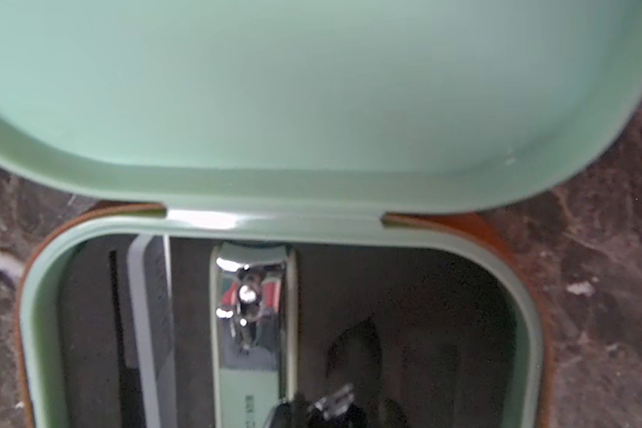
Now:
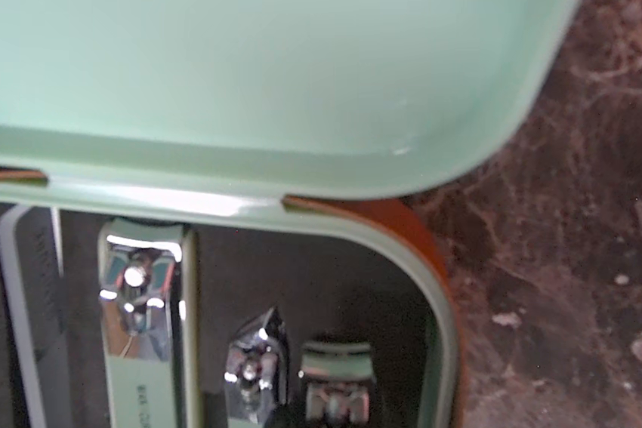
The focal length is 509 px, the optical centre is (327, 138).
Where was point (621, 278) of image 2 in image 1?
out of view
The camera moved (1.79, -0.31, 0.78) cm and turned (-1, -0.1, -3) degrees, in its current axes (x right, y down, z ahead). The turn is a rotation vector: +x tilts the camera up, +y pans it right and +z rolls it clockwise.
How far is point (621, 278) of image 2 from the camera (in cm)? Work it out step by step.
Match in image 1: out of view, so can't triangulate
Estimated depth ≈ 10.4 cm
